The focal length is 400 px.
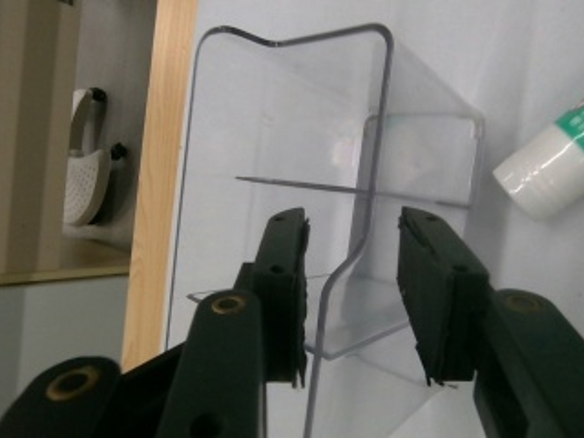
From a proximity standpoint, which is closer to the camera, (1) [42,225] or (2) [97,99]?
(1) [42,225]

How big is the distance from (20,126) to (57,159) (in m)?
0.13

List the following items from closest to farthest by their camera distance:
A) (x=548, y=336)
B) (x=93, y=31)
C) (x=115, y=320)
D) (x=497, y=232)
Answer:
(x=548, y=336), (x=497, y=232), (x=115, y=320), (x=93, y=31)

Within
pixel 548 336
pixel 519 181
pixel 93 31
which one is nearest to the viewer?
pixel 548 336

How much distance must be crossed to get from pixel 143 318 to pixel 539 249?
338mm

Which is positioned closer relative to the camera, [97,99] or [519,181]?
[519,181]

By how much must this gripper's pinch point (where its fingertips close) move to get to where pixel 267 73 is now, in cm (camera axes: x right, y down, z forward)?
(-2.4, -6.0, 3.0)

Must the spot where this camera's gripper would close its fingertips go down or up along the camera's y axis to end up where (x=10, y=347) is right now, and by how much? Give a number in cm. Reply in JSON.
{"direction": "down", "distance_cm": 35.0}

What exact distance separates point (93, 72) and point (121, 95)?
1.042ft

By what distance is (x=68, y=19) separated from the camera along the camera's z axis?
120.3 cm

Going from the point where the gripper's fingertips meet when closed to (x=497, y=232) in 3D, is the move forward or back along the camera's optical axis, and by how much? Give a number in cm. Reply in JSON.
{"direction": "forward", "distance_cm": 4.6}

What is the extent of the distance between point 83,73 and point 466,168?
2205mm

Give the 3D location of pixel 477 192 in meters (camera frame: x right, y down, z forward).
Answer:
(0.079, -0.011, 0.165)

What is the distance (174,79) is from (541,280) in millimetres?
326

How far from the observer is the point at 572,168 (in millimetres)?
123

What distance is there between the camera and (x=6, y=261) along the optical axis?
1.14m

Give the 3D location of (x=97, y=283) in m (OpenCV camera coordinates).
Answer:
(-0.623, 0.209, 1.305)

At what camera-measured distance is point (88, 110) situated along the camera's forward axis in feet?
5.97

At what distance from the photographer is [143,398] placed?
0.210 ft

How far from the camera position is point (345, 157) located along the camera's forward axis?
7.98 inches

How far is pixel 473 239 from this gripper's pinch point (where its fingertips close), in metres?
0.08

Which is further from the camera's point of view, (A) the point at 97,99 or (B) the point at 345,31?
(A) the point at 97,99

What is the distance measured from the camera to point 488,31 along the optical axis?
16.4 centimetres

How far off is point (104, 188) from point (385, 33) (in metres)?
1.72

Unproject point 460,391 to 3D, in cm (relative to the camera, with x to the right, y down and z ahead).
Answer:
(7.3, 7.4, 16.6)

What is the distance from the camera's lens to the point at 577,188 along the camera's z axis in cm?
12.6

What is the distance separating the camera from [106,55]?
1807mm
